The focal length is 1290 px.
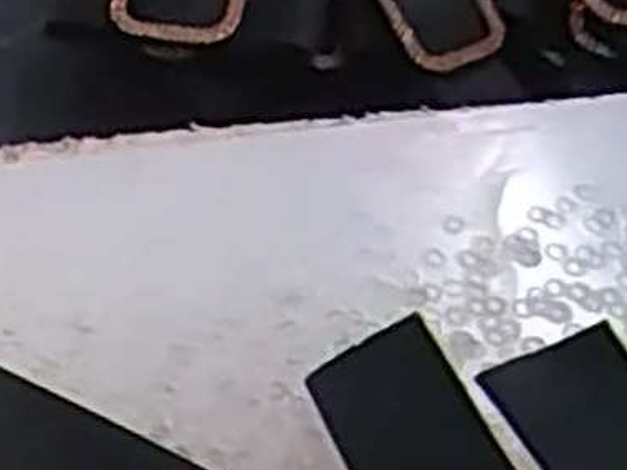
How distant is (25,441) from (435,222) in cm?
8.0

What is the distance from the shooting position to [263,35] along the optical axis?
27.5cm

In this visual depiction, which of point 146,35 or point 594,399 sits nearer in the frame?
point 594,399

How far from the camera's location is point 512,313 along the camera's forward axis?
0.668 ft

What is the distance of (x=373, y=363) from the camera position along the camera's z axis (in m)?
0.184

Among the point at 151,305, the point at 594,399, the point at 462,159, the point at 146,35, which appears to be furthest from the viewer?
the point at 146,35

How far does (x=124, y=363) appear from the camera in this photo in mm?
192

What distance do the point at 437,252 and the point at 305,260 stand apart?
0.072ft

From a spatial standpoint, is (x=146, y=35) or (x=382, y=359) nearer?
(x=382, y=359)

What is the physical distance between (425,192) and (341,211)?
15 mm

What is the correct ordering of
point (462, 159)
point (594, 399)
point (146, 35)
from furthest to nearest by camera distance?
point (146, 35) > point (462, 159) > point (594, 399)

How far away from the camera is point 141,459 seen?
0.534ft

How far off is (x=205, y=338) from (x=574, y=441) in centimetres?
5.8

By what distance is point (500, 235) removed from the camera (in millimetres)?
212

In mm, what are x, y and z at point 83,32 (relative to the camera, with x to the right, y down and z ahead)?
(-49, -43, 275)

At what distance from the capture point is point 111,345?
0.634 feet

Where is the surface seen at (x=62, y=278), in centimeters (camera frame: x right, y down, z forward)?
(-3.9, 0.7, 20.0)

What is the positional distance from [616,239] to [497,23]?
0.089 meters

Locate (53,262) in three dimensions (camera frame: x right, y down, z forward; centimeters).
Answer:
(-4.1, 0.4, 20.2)

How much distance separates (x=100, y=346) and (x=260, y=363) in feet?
0.080

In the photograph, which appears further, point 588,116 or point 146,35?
point 146,35

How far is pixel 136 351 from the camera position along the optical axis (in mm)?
193

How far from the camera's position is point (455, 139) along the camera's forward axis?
0.228m
